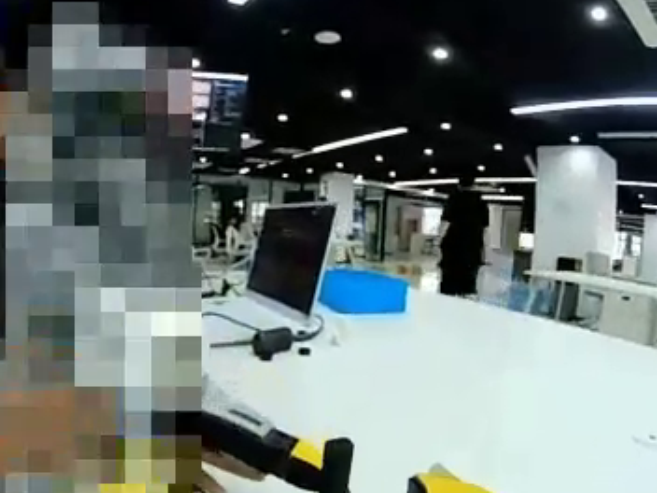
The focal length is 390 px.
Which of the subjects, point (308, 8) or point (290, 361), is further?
point (308, 8)

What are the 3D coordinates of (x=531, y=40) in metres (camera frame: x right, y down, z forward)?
(1.799, -1.863, 2.818)

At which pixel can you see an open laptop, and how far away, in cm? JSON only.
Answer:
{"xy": [288, 260], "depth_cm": 85.0}

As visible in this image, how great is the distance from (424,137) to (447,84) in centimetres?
150.1

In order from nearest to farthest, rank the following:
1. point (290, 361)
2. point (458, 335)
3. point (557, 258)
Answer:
point (290, 361)
point (458, 335)
point (557, 258)

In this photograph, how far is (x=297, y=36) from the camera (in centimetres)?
328.9

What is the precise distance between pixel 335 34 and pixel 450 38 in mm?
1040

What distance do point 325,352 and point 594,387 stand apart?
482mm

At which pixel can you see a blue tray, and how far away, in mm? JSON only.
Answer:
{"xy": [364, 292], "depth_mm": 1006}

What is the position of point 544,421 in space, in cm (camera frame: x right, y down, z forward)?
(28.4, 21.6, 41.8)

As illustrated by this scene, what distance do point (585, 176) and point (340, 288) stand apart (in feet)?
17.775

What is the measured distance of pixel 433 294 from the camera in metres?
1.407

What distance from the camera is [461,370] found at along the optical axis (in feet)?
1.993

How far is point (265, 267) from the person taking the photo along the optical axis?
922 mm

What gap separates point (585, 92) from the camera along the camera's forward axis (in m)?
3.409

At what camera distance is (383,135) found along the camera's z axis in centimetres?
532.0

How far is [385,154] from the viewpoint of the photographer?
5482 mm

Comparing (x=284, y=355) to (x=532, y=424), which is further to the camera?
(x=284, y=355)

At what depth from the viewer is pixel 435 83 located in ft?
13.091
